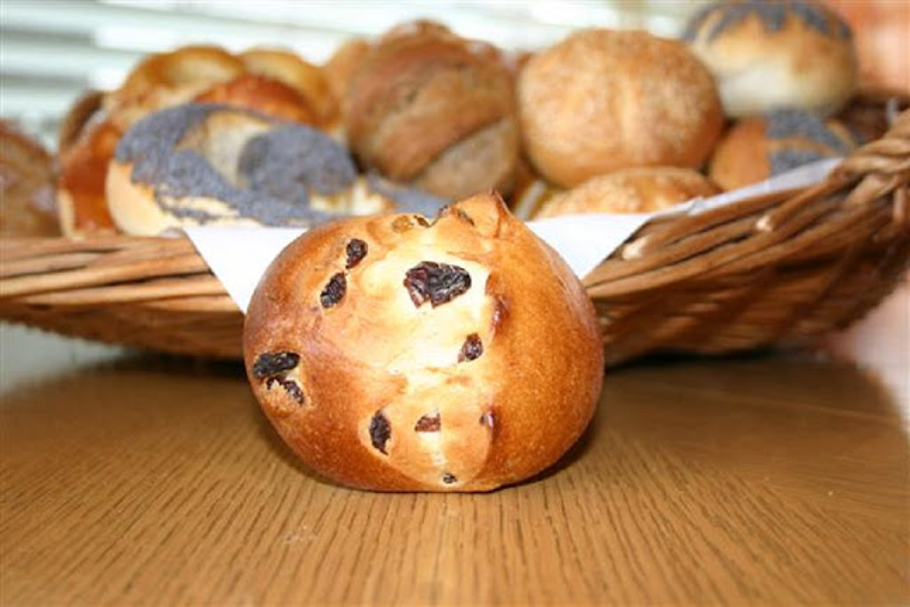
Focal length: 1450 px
Quick one: depth of the raisin at (436, 283)? [centimetres] Roughly is fine. Approx. 37 cm
Depth reading at the scored bread loaf at (434, 113)? [centimetres] Roughly is fine. Approx. 58 cm
For the point at (700, 128) and the point at (323, 249), how much farther from the camera is the first? [centimetres] Roughly is fine. Approx. 21 cm
camera to the crusty bread roll at (424, 351) distance pls
[centimetres] Roughly is fine. Approx. 37 cm
Camera-to-point at (30, 285) range? [centimetres] Roughly is fine. Approx. 46 cm
distance camera the point at (339, 387)
[centimetres] Roughly is fine. Approx. 37 cm
Measure the raisin at (436, 283) to the scored bread loaf at (434, 113), straight line. [centimetres] Roughly is fine. Approx. 23 cm
